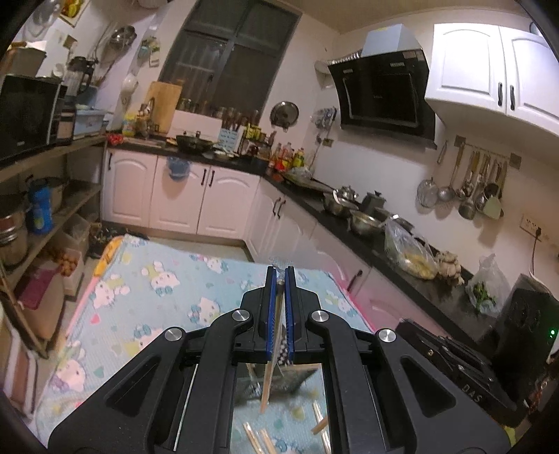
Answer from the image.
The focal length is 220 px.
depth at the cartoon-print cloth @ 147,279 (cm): 46.3
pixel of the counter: 385,262
